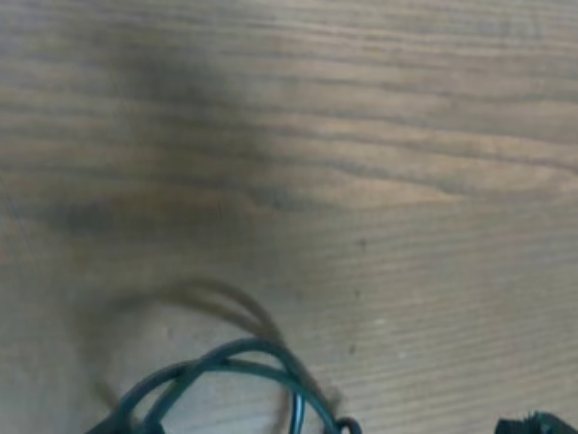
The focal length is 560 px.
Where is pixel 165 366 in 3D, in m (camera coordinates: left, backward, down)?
(0.047, -0.213, 0.057)

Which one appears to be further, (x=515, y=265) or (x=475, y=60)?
(x=475, y=60)

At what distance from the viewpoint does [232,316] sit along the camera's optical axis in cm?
22.5

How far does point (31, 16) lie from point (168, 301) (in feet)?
0.421

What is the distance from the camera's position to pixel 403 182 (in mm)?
262

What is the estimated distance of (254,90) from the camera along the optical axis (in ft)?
0.836

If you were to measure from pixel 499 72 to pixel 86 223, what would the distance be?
0.221 meters

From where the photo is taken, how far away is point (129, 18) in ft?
0.815

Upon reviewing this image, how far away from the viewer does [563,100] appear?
0.304 metres

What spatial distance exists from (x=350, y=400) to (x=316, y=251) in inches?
2.55

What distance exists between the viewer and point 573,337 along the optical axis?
0.869 ft

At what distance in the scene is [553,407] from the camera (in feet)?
0.824

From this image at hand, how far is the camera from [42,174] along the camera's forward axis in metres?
0.221

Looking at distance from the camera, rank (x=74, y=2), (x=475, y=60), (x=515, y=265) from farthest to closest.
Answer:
(x=475, y=60) > (x=515, y=265) > (x=74, y=2)

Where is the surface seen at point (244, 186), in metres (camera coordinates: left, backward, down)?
(0.018, -0.241, -0.013)

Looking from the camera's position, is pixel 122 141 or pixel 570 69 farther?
pixel 570 69

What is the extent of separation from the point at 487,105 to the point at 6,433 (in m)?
0.259

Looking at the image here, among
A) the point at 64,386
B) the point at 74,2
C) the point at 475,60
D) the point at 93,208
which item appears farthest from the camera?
the point at 475,60

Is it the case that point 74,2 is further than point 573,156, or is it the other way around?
point 573,156

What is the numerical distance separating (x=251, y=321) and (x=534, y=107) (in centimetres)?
19.4

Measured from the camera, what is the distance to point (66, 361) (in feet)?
0.673

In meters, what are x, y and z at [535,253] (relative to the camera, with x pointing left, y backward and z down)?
(-0.125, -0.272, 0.018)

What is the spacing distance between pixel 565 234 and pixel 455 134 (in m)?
0.078
